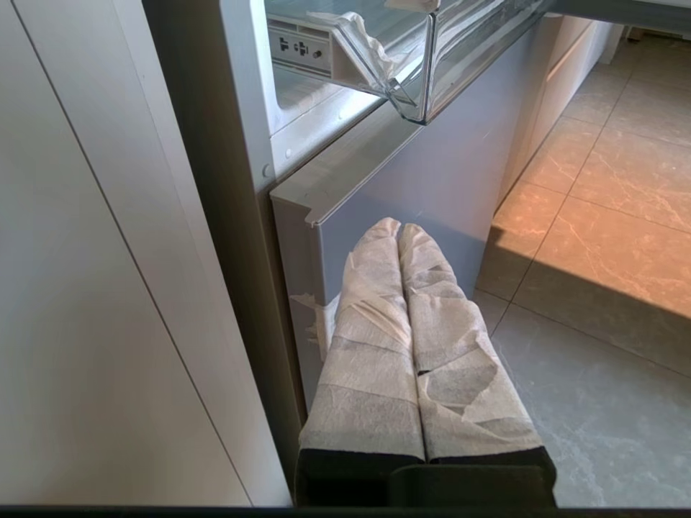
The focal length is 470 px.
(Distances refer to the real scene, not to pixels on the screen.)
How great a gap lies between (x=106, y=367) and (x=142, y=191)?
134 millimetres

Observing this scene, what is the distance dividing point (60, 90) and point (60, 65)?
1.2cm

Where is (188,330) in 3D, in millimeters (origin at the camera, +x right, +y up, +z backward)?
(-138, -62, -409)

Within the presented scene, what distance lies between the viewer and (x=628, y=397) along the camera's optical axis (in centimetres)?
111.0

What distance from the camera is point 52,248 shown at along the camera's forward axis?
274 millimetres

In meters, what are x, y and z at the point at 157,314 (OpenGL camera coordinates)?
(-0.148, -0.044, -0.368)

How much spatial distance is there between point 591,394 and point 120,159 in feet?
3.837

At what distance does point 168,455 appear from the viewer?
456mm

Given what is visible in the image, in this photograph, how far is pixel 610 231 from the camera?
60.15 inches

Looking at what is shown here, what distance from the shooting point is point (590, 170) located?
5.817ft

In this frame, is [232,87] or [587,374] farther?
[587,374]

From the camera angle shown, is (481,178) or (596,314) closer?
(481,178)

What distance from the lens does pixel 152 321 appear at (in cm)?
36.6

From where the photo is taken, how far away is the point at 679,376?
3.755 ft

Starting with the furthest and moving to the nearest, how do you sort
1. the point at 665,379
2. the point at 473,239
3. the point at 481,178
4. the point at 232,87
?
1. the point at 665,379
2. the point at 473,239
3. the point at 481,178
4. the point at 232,87

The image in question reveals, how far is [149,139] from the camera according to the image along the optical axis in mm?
302

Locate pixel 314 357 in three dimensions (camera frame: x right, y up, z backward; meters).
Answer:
(-0.034, -0.108, -0.510)

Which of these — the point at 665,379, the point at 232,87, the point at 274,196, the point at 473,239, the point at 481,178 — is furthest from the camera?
the point at 665,379

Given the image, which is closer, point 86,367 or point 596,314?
point 86,367

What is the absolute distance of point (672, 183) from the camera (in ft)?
5.604

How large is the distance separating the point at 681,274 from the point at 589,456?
2.355 feet

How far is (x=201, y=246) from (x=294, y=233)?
0.076 meters

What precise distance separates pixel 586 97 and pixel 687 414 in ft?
5.260
